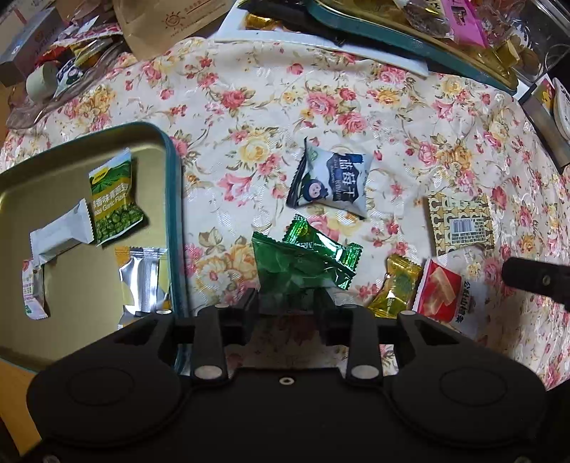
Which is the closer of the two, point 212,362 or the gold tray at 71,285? Point 212,362.
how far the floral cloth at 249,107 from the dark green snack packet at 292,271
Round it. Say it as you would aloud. Fifteen centimetres.
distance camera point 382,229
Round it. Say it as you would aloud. Twenty centimetres.
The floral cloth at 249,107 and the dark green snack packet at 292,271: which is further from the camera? The floral cloth.
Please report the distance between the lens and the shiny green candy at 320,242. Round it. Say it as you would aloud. Nineteen centimetres.
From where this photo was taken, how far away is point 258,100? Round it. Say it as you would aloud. Twenty-one centimetres.
